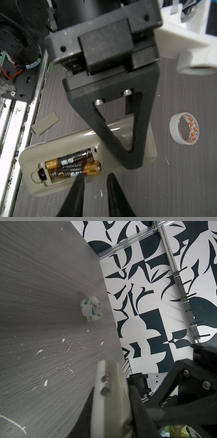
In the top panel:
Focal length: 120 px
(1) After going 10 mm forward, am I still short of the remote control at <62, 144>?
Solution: yep
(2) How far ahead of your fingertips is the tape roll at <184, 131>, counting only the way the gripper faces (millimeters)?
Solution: 258 mm
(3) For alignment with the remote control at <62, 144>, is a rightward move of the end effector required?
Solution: nope
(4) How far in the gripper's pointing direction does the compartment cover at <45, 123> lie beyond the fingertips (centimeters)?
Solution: 17.3 cm
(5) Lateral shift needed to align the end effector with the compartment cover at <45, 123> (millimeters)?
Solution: 113 mm to the left
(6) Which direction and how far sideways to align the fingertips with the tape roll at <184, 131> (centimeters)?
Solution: 29.0 cm to the right
